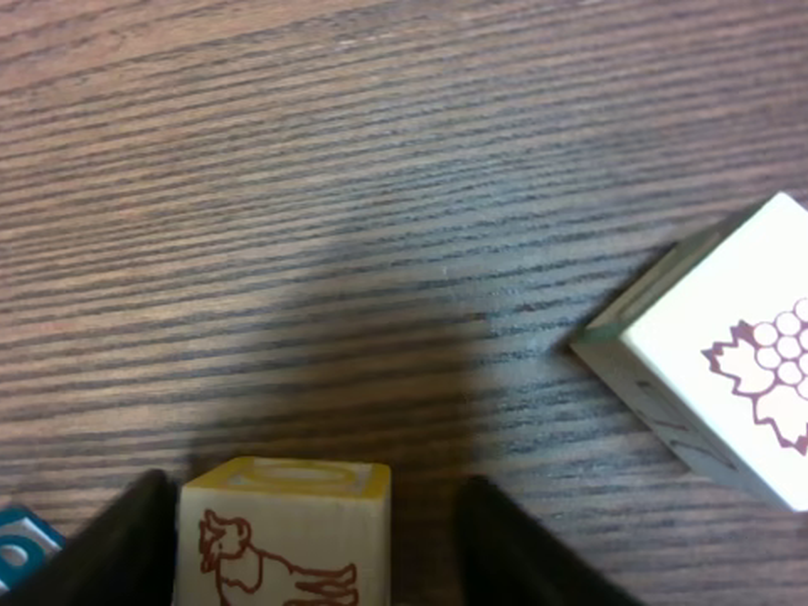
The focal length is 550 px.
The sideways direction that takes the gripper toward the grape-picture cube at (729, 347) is right.
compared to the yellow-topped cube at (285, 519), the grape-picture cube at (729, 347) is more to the right in this shot.
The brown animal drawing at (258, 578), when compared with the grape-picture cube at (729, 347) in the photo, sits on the left.
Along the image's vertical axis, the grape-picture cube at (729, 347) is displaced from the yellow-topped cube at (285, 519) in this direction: up.
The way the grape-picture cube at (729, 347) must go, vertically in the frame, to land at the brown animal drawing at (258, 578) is down.
